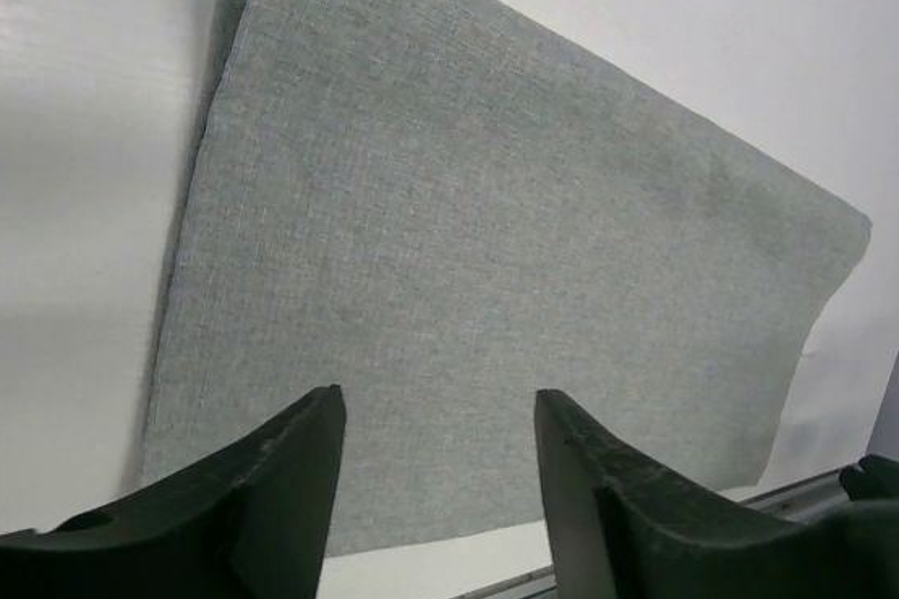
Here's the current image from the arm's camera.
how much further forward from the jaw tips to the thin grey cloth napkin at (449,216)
That'd be 0.131 meters.
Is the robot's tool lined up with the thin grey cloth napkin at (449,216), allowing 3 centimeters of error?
no
